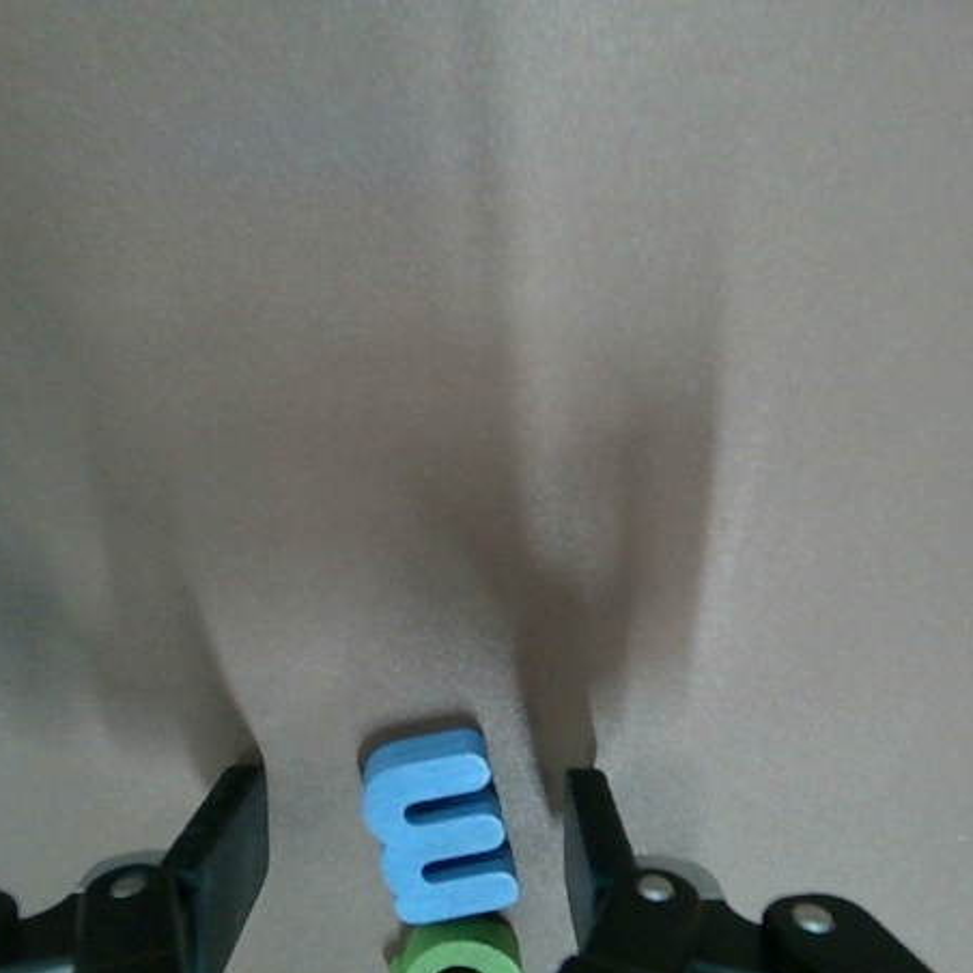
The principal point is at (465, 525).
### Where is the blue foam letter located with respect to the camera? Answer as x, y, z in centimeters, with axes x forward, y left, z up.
15.0, 0.4, -5.4

